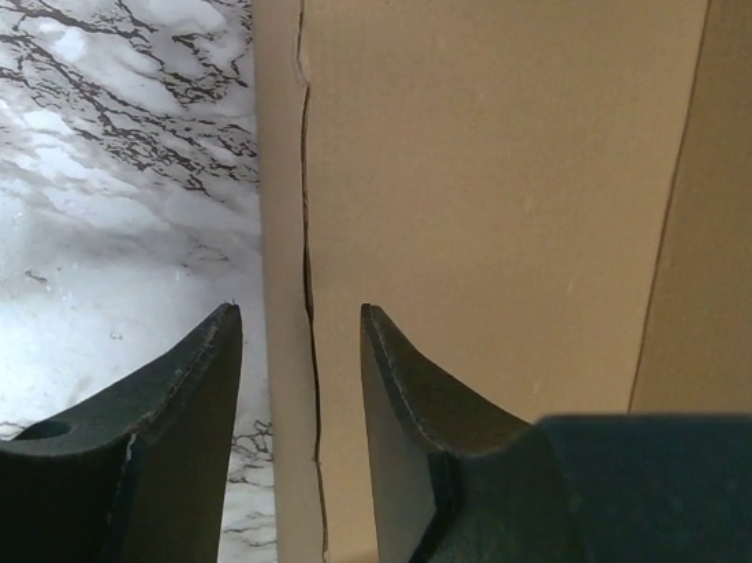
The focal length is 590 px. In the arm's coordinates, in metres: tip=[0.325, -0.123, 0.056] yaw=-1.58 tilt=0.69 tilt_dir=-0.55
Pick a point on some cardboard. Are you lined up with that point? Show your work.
Cardboard: pixel (581, 129)
Spot straight below the gripper: (251, 266)
Error right in the image ≈ 0.122 m
Error up in the image ≈ 0.039 m
Image right, in the arm's axes = (cos(yaw), sin(yaw)) = (cos(-1.58), sin(-1.58)) = (-0.009, -1.000)
Image up, in the arm's axes = (-sin(yaw), cos(yaw)) = (1.000, -0.009)
Move = error right × image right + error up × image up = 0.122 × (-0.009, -1.000) + 0.039 × (1.000, -0.009) = (0.038, -0.122) m
Goal = tip + move = (0.325, -0.123) + (0.038, -0.122) = (0.363, -0.245) m
Length of the move = √(0.038² + (-0.122)²) = 0.128 m
Lined up (within 0.02 m)? 0.128 ≥ 0.02, so no
